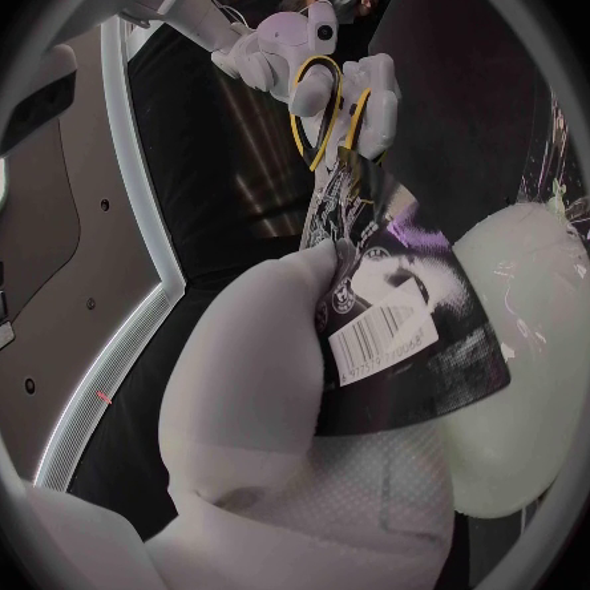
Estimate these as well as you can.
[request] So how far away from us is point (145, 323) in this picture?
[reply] 1.023 m
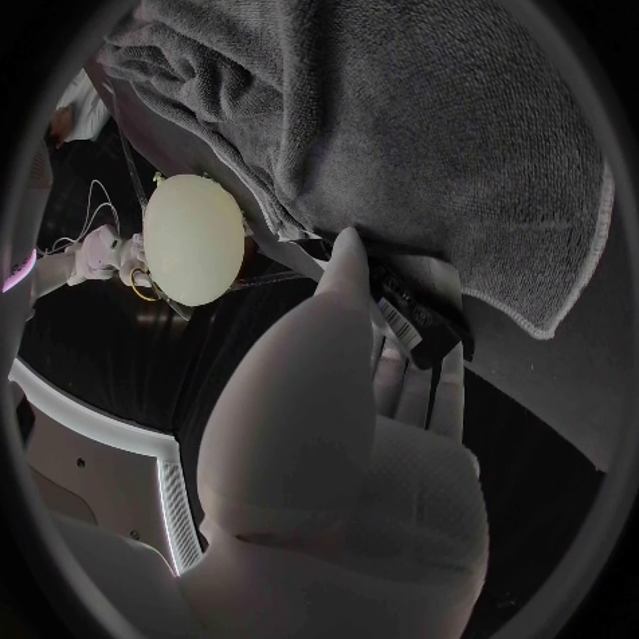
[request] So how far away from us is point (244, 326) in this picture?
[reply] 1.038 m
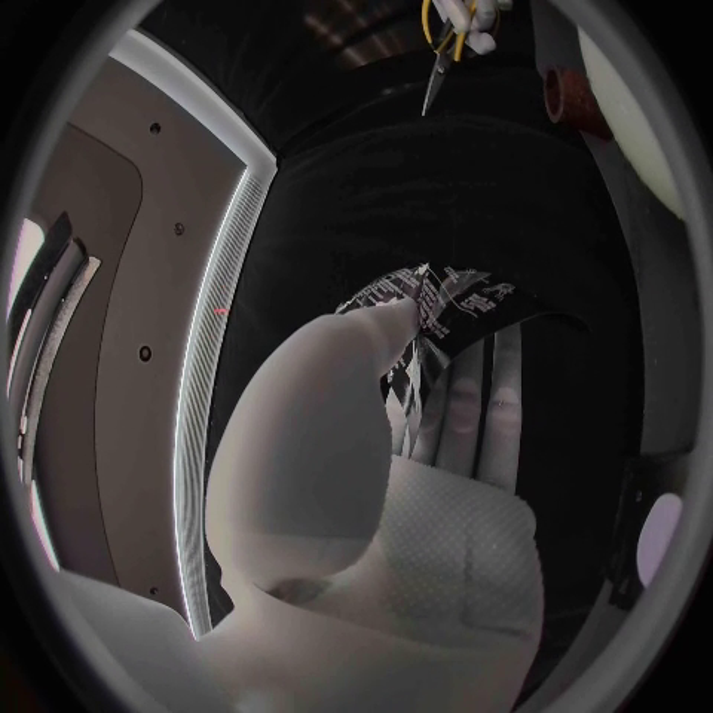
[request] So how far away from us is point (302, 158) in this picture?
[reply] 1.012 m
